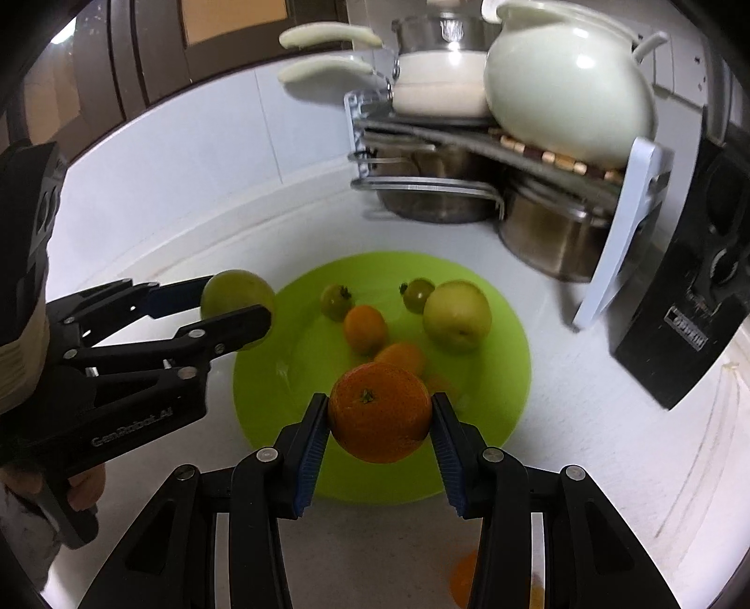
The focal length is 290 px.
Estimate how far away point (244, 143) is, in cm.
33.1
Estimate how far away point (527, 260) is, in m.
0.274
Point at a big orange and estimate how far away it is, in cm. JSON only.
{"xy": [380, 415], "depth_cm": 9.5}
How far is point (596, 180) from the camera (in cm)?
14.3
